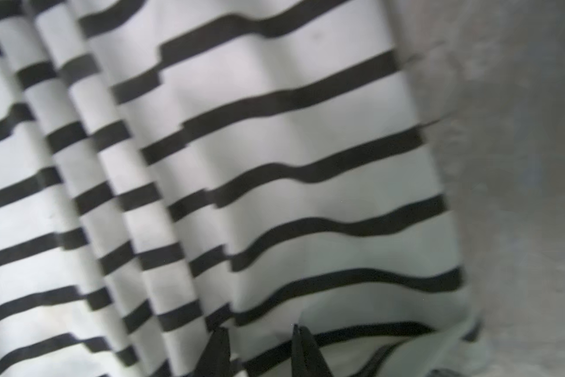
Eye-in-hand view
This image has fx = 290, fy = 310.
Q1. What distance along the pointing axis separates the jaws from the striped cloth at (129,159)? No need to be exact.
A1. 2 centimeters.

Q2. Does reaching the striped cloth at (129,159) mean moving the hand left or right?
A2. Left.

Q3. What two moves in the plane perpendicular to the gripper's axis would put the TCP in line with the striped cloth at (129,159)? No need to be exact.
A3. Left by 4 centimeters, up by 5 centimeters.

